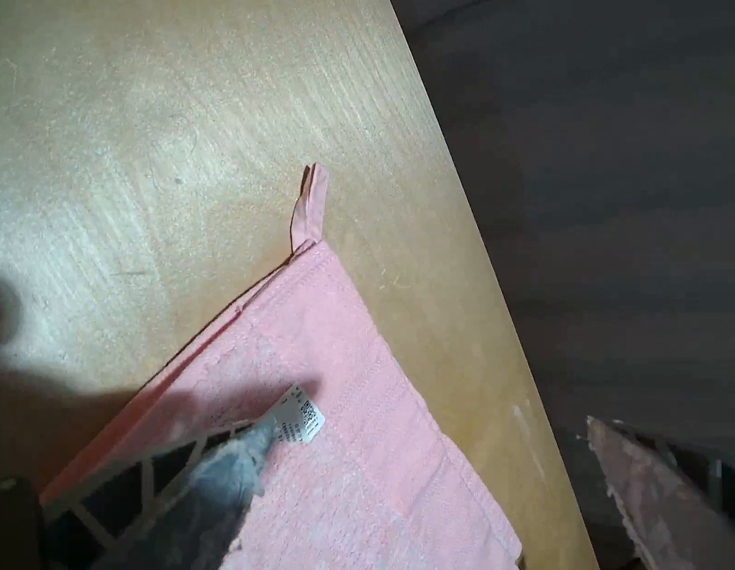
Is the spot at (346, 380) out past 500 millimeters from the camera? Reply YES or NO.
NO
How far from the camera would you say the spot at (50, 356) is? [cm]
15.6 centimeters
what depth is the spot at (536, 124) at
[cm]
81.8 centimeters
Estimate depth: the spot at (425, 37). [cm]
85.5 centimeters
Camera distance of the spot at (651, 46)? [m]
0.629 meters
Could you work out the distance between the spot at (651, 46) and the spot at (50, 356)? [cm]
84.5 centimeters
